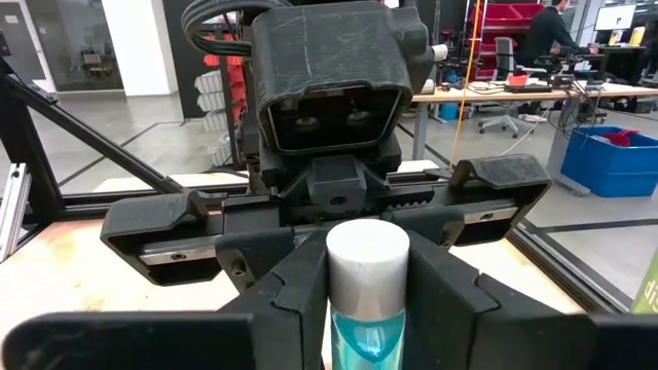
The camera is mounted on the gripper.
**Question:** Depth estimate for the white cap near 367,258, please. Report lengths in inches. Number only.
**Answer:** 3.3

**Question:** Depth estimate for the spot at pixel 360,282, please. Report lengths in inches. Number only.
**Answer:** 3.3

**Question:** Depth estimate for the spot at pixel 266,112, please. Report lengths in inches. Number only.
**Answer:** 4.2

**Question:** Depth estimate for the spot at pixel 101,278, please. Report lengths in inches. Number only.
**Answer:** 16.8

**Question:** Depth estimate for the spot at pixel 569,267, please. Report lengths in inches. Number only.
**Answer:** 15.6

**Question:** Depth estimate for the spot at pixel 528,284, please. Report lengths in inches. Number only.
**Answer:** 15.7

